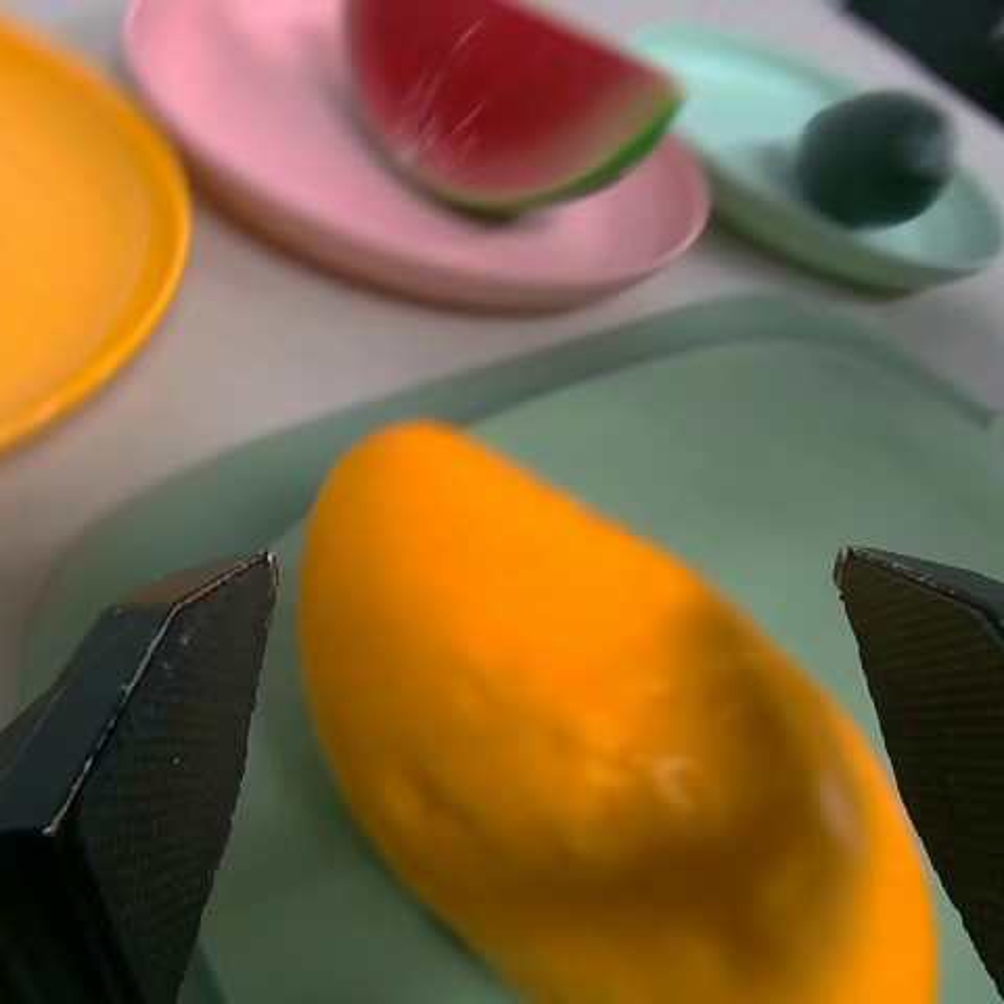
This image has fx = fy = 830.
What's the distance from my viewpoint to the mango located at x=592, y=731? 9.5 cm.
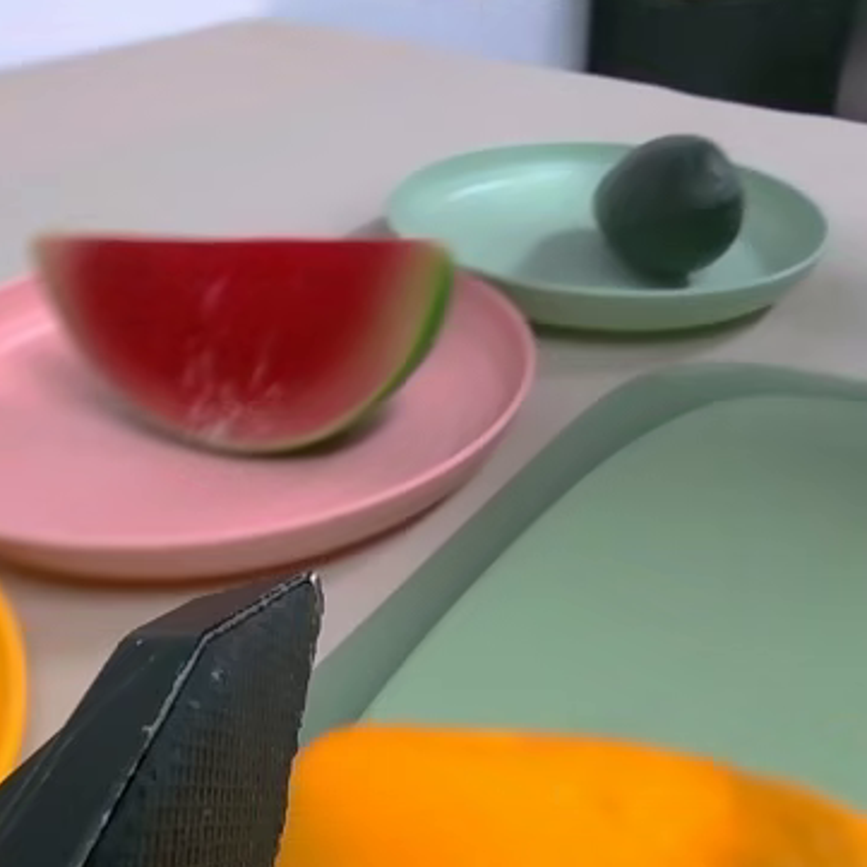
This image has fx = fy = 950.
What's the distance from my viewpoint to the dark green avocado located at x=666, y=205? 37.8 cm.
